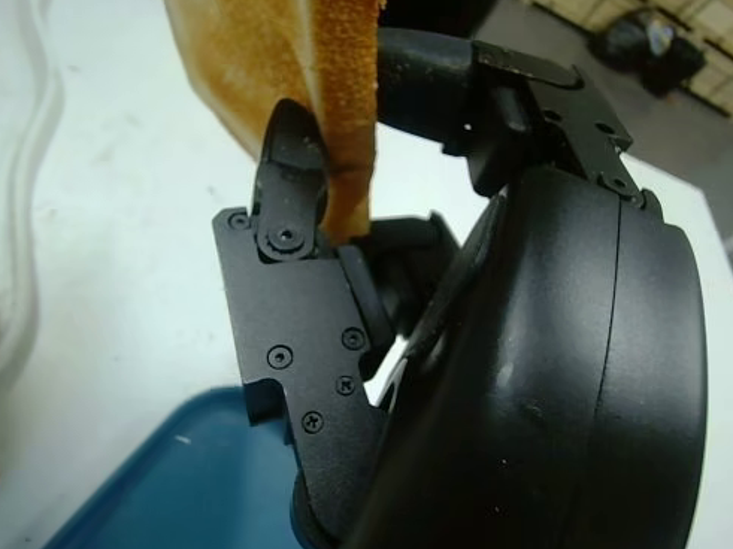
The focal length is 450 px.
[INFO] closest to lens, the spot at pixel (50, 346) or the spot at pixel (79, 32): the spot at pixel (50, 346)
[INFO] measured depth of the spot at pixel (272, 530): 8.0 inches
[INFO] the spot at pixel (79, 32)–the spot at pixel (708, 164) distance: 124.6 inches
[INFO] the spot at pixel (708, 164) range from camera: 99.7 inches
